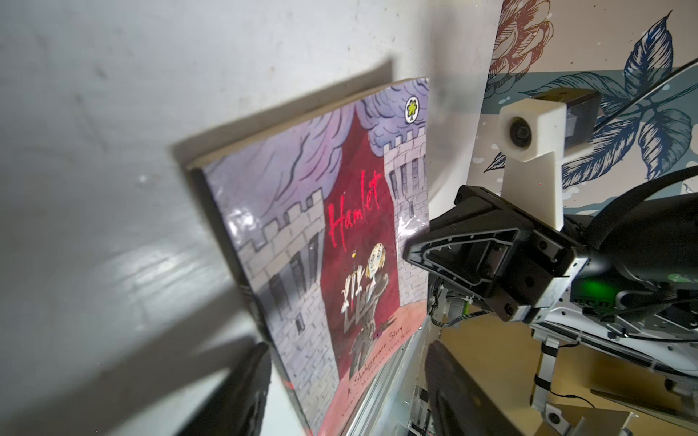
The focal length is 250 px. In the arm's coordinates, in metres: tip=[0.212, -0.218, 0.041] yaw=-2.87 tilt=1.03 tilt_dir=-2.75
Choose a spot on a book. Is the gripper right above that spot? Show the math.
Book: at (313, 196)
Spot straight below the gripper: (291, 325)
Offset right in the image ≈ 0.014 m
Offset up in the image ≈ 0.052 m
Image right, in the arm's axes = (cos(yaw), sin(yaw)) = (cos(-2.87), sin(-2.87)) = (-0.963, -0.268)
Image up, in the arm's axes = (-sin(yaw), cos(yaw)) = (0.268, -0.963)
Move = offset right × image right + offset up × image up = 0.014 × (-0.963, -0.268) + 0.052 × (0.268, -0.963) = (0.000, -0.054) m
Target = tip + move = (0.212, -0.218) + (0.000, -0.054) = (0.212, -0.272) m
Distance to move = √(0.000² + (-0.054)²) = 0.054 m
Lined up (within 0.02 m)? 0.054 ≥ 0.02, so no
